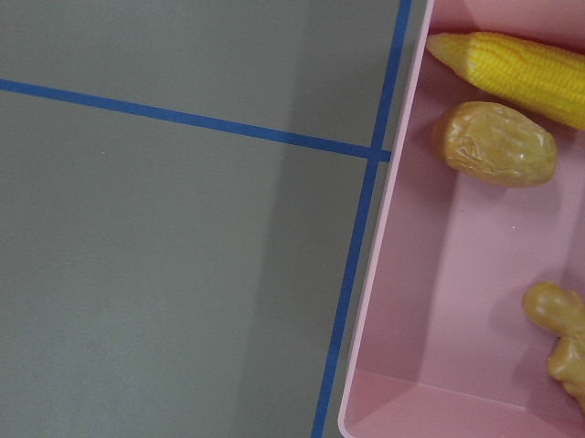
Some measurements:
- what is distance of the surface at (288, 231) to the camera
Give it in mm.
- Approximately 389 millimetres
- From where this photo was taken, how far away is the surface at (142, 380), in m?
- Approximately 0.412 metres
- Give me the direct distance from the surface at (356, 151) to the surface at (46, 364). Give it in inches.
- Approximately 14.5 inches
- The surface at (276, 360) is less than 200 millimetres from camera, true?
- No
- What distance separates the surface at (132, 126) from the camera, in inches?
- Approximately 15.7 inches
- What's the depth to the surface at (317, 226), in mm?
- Approximately 386 millimetres
